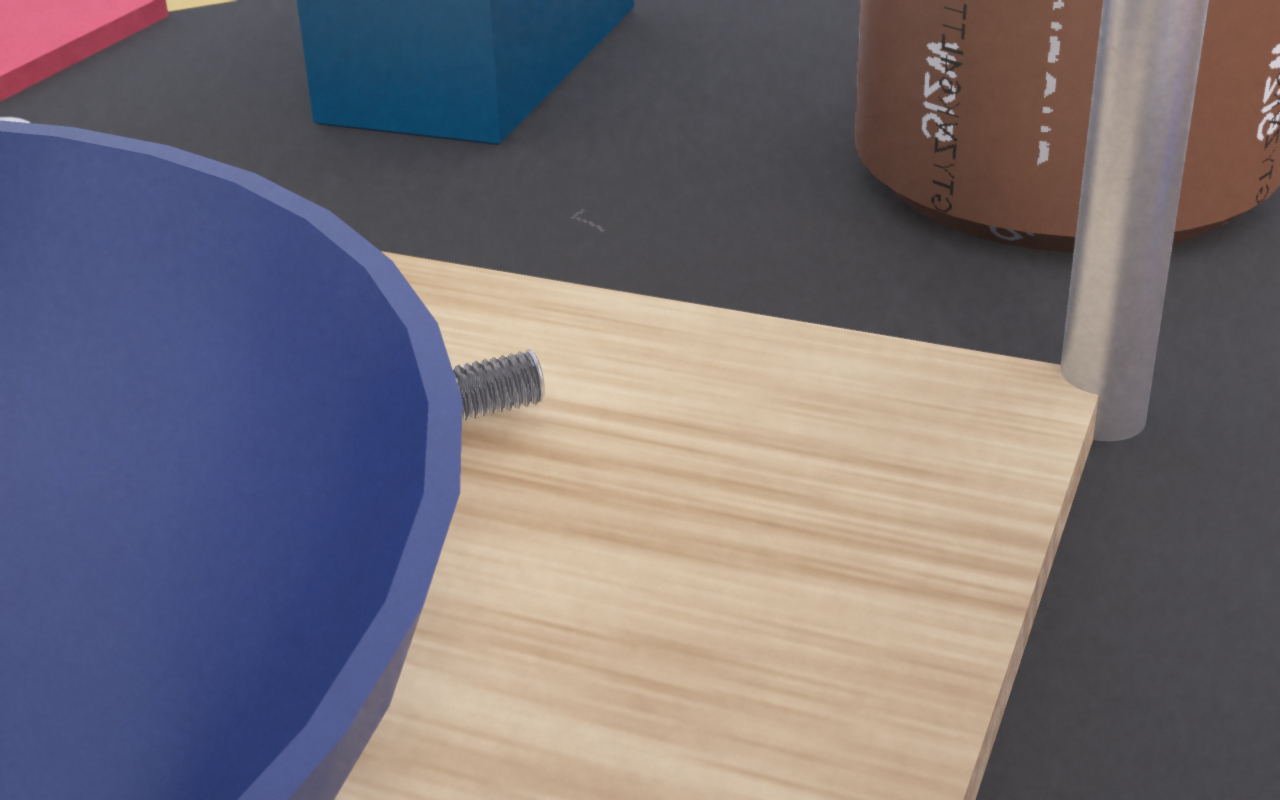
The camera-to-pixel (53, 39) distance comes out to 39.0 centimetres.
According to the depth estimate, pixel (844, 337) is 26.3 centimetres from the camera.
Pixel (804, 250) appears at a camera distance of 30.4 centimetres.
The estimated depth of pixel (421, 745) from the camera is 19.0 centimetres.
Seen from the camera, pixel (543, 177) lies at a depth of 33.3 centimetres.
